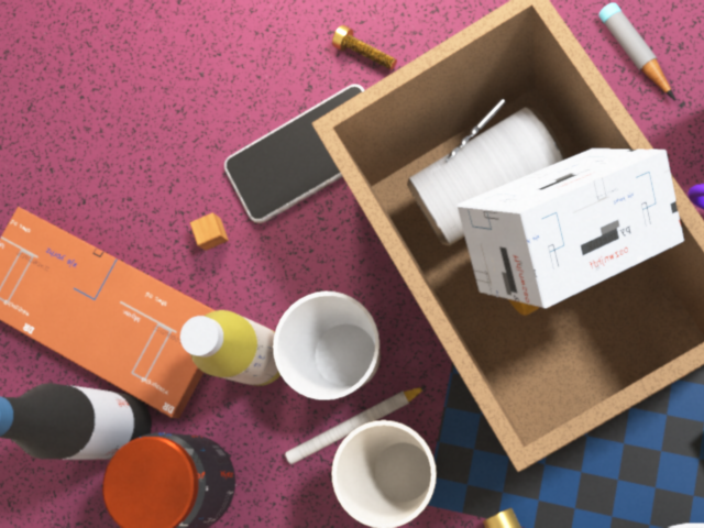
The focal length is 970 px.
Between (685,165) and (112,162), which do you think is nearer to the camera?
(685,165)

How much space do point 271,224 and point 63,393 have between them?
0.833 feet

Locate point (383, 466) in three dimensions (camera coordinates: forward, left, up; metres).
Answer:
(0.844, -0.027, -0.177)

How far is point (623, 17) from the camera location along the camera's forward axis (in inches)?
34.15

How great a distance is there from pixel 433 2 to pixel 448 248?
0.242 metres

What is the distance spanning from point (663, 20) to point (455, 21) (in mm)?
190

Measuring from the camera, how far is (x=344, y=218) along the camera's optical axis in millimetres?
900

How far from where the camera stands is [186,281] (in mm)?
919

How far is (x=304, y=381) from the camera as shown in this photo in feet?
2.688

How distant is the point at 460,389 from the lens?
848 mm

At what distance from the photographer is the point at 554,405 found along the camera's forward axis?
32.53 inches

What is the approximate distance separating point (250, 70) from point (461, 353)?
407mm

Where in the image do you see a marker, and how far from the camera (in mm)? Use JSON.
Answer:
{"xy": [351, 425], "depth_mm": 849}

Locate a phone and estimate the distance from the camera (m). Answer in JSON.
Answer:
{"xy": [286, 163], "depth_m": 0.913}

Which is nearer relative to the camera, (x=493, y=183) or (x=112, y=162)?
(x=493, y=183)

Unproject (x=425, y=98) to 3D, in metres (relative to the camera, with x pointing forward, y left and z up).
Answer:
(0.778, -0.059, 0.134)

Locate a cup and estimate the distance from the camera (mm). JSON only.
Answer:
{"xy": [384, 474], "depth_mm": 842}

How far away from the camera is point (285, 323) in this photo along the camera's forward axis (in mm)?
809

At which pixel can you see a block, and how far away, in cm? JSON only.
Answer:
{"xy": [209, 231], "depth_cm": 89.8}

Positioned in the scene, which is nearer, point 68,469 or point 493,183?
point 493,183

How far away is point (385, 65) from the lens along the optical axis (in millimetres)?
907
